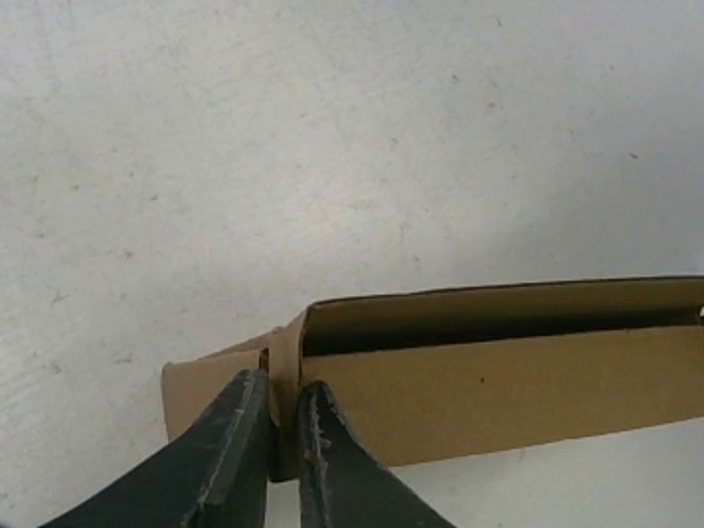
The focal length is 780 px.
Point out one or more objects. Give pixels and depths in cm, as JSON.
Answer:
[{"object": "paper box", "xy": [530, 386], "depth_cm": 17.3}]

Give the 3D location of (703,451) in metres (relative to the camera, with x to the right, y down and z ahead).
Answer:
(0.136, 0.073, 0.304)

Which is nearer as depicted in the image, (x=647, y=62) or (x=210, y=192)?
(x=210, y=192)

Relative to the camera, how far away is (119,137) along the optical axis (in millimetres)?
235

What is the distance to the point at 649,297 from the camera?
0.191 m

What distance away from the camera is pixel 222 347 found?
0.756ft

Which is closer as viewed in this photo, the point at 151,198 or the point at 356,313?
the point at 356,313

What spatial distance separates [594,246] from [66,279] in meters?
0.198

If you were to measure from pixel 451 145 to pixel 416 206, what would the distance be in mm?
31

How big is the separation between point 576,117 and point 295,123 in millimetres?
126

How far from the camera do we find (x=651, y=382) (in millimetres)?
188

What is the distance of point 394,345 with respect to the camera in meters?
0.178

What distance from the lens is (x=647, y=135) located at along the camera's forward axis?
340mm

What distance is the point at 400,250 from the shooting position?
0.268 meters

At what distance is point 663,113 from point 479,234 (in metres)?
0.123

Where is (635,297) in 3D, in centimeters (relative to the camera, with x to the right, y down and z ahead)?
(6.7, 0.8, 18.8)

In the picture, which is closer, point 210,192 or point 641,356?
point 641,356

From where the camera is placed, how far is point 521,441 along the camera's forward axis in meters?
0.170
